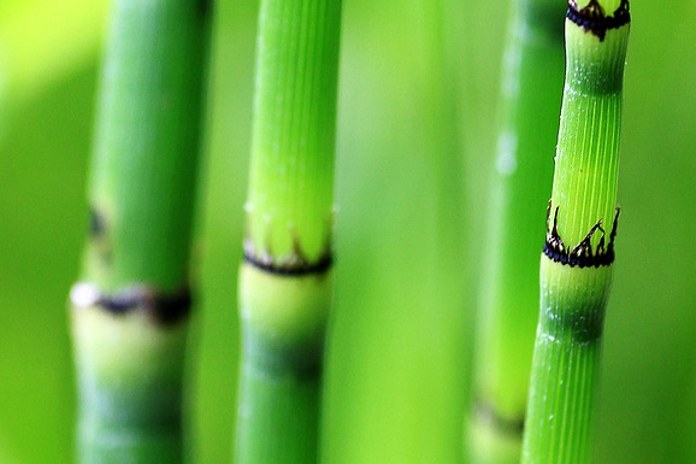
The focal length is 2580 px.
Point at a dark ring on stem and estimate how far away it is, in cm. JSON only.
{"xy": [136, 303], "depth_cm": 21.3}
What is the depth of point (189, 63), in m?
0.209
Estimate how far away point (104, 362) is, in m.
0.215
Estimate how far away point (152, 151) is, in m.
0.209
